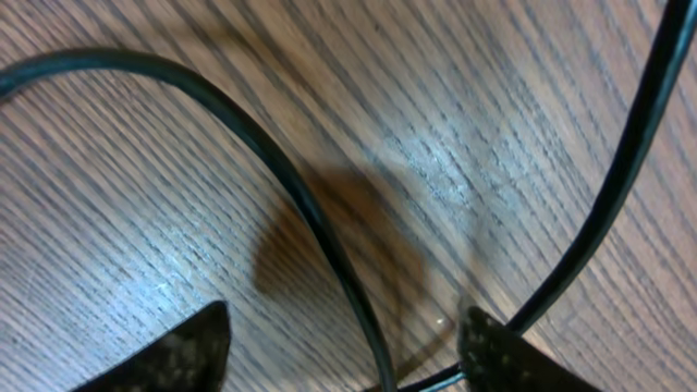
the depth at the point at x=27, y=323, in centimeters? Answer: 11.0 cm
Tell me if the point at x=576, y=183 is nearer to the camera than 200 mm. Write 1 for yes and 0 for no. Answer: 1
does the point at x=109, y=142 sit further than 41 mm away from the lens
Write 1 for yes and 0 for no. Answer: 1
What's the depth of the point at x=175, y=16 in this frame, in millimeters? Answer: 92 mm
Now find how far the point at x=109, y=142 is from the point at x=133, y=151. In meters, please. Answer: 0.007 m
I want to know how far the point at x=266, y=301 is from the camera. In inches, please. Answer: 4.4 in
